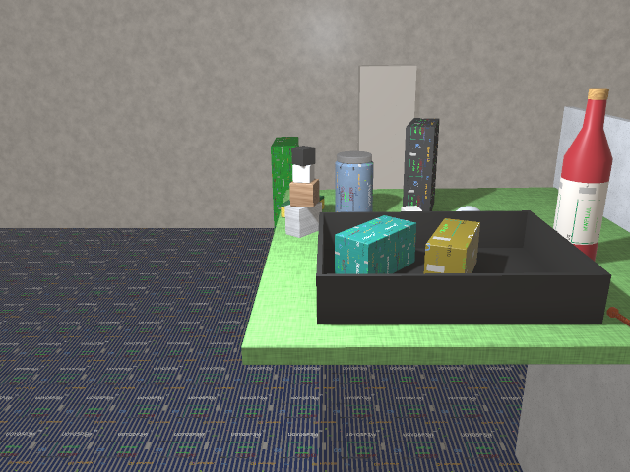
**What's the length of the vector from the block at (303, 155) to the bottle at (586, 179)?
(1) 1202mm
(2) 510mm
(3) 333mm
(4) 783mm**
(2) 510mm

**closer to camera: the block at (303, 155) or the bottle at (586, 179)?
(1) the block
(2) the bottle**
(2) the bottle

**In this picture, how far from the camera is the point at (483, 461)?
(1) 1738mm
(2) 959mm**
(1) 1738mm

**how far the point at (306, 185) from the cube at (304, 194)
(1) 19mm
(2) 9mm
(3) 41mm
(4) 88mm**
(1) 19mm

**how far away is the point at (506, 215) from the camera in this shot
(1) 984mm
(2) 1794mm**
(1) 984mm

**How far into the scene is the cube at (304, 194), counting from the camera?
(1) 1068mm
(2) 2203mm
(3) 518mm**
(1) 1068mm

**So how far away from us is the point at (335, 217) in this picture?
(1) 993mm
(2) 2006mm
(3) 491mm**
(1) 993mm

